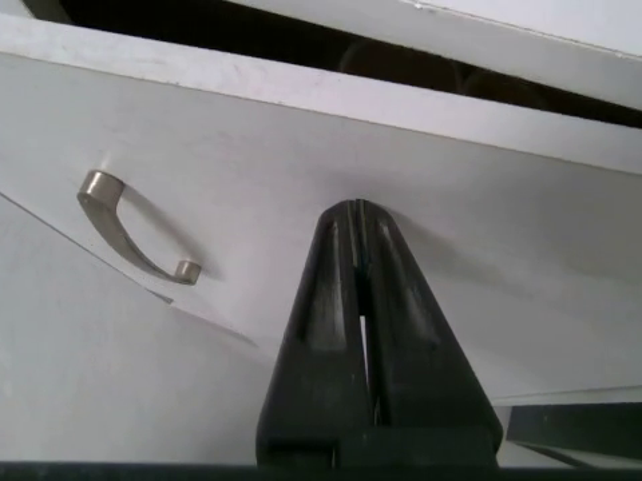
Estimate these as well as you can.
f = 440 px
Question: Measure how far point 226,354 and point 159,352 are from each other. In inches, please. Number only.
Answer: 5.8

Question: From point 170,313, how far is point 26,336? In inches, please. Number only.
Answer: 13.2

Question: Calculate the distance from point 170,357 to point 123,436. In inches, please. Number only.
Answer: 6.9

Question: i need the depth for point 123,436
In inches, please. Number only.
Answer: 34.8

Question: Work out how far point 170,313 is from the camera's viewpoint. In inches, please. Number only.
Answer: 37.4

